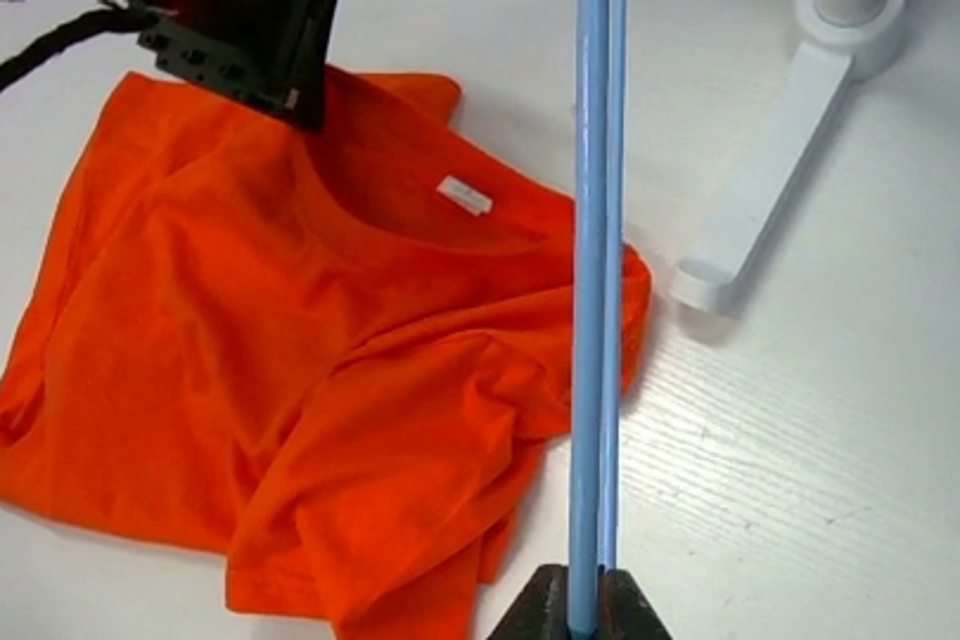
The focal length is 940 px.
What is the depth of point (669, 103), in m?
0.514
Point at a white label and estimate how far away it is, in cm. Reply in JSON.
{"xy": [456, 188], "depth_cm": 48.7}
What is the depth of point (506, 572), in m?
0.439
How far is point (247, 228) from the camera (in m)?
0.507
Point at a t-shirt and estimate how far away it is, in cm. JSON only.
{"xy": [288, 363], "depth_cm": 48.1}
